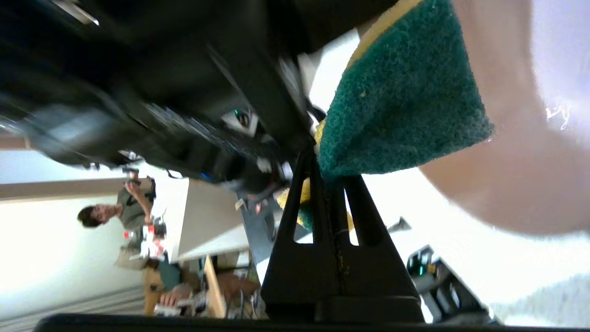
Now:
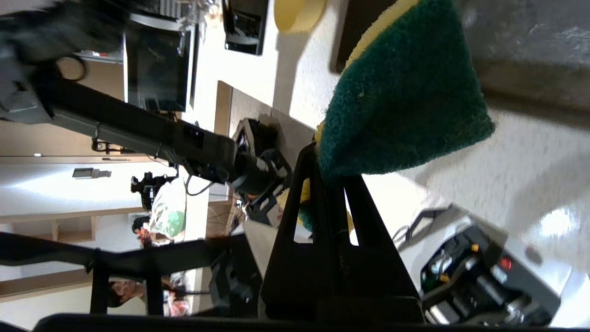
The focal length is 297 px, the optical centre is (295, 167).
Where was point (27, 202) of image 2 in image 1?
out of view
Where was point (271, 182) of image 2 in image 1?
[273, 184]
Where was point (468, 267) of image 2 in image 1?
hidden
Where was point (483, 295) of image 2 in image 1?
[467, 294]
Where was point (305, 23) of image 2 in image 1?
out of view
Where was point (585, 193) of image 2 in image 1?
out of view
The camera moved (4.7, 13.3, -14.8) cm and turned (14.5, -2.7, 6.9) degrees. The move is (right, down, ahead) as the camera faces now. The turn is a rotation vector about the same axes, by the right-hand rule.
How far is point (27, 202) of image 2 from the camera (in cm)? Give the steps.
Same point in image 1: out of view, so can't triangulate
Depth by eye ≈ 311.3 cm
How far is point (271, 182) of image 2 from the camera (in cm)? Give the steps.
Same point in image 1: (273, 184)
Lens distortion: small
With the camera's turn undone = (273, 184) rotated by (-14.5, 2.7, -6.9) degrees = (293, 264)
Parallax in y = 264 − 182 = 82 px
Pixels from centre = 264 − 167 = 97 px
Depth = (focal length × move down − pixels from centre × move ahead) / parallax = (297 × 13.3 − 97 × (-14.8)) / 82 = (3950.1 − (-1435.6)) / 82 = 5385.7 / 82 = 65.7 cm
